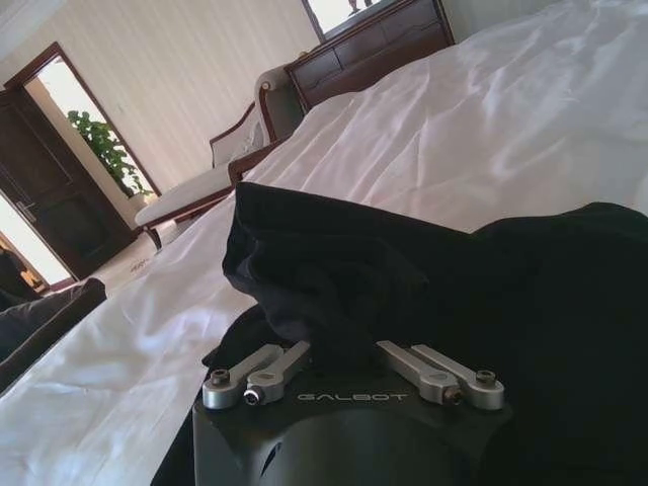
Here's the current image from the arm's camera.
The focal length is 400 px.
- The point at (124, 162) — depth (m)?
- 5.145m
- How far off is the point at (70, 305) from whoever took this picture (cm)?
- 57.1cm
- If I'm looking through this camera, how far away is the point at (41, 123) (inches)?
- 165.1in
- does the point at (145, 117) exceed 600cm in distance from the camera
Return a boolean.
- False
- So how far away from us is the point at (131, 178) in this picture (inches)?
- 208.1in
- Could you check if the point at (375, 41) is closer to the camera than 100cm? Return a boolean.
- False
